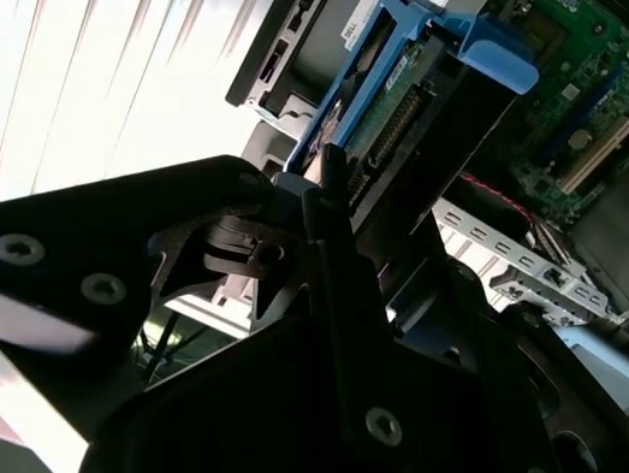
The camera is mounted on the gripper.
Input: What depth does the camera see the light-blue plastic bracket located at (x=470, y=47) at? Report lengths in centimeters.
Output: 11 centimeters
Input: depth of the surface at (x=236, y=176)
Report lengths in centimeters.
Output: 11 centimeters
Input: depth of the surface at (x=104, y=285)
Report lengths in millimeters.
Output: 72 millimeters
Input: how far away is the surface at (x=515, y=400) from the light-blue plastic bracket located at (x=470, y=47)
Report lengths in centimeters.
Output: 8 centimeters
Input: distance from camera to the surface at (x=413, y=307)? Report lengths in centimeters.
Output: 12 centimeters
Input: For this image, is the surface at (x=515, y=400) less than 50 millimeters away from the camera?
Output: no
